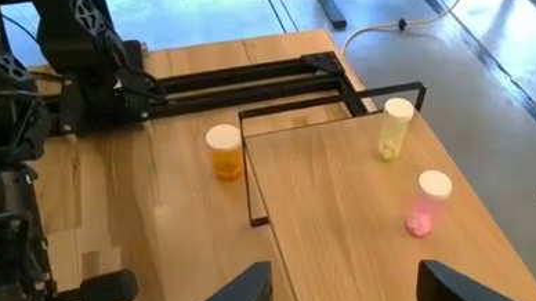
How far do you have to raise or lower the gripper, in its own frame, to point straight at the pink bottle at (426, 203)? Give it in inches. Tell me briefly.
It's 2.8 in down in the gripper's frame.
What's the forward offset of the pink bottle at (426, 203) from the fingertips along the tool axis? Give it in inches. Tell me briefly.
9.4 in or so.
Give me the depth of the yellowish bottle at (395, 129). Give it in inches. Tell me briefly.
Around 16.5 in.
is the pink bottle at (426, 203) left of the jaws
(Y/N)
N.
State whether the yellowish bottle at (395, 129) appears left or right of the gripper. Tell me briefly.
I'm going with right.
